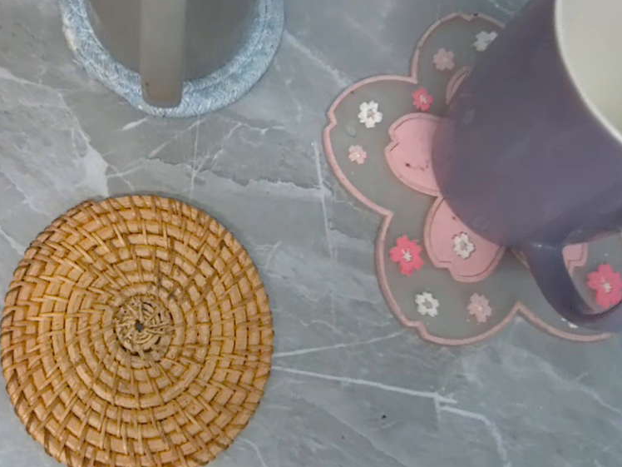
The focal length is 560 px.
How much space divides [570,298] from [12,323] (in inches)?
8.34

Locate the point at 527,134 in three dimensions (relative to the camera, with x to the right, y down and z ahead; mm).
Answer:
(70, -31, 215)

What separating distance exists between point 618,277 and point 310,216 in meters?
0.141

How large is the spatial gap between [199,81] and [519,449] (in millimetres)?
198

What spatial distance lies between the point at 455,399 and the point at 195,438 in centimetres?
11.0

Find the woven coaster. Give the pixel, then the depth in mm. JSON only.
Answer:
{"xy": [136, 340], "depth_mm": 209}

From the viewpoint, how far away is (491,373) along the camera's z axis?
256 mm

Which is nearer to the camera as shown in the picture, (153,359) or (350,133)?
(153,359)

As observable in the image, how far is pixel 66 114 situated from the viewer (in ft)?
0.764

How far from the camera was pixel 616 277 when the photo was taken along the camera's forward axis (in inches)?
11.25

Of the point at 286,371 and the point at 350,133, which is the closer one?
the point at 286,371

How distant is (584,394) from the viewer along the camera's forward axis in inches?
10.46

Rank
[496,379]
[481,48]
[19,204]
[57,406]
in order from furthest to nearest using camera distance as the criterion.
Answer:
[481,48]
[496,379]
[19,204]
[57,406]

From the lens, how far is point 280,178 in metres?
0.254

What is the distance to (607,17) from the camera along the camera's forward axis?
9.92 inches

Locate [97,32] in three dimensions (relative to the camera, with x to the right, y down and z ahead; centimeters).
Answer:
(-9.3, -8.1, 23.4)

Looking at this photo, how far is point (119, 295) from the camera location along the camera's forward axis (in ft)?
0.693

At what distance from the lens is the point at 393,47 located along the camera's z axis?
293 millimetres
